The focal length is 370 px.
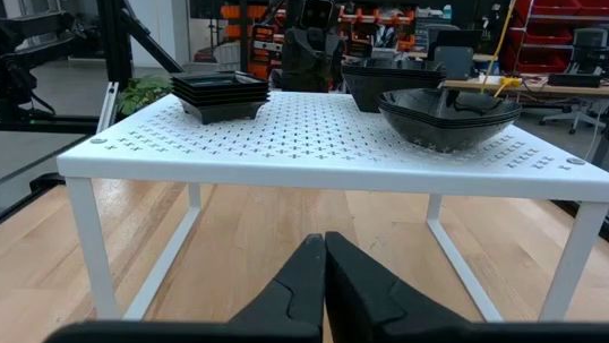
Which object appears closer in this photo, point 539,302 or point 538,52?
point 539,302

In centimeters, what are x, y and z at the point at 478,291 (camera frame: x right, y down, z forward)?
(16.6, 11.5, 35.5)

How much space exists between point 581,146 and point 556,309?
10.327ft

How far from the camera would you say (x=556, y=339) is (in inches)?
1.35

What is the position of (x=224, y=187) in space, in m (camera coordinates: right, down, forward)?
(-0.117, 0.023, 0.530)

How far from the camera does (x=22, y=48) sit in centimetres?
67.0

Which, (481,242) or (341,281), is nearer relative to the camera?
(341,281)

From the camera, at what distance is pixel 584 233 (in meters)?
0.24

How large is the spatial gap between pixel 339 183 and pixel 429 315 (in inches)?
6.87

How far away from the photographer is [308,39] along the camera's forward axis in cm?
54.0

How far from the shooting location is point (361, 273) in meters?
0.08

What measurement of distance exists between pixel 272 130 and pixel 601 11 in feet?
12.99

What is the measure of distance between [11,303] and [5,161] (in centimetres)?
256.0

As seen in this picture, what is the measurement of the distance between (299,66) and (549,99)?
7.382 feet

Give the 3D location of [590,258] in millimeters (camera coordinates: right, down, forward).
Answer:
(316, 97, 419)

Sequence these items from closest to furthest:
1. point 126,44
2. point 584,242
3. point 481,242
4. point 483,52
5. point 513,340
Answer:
point 513,340, point 584,242, point 481,242, point 126,44, point 483,52

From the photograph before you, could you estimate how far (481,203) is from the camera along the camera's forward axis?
532 mm

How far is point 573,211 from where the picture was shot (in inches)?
20.41

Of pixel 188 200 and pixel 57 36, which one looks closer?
pixel 188 200

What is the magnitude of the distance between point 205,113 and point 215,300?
166mm

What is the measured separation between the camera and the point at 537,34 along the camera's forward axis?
313.2cm

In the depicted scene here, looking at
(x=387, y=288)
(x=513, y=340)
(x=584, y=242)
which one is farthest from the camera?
(x=584, y=242)

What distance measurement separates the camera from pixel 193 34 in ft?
11.83
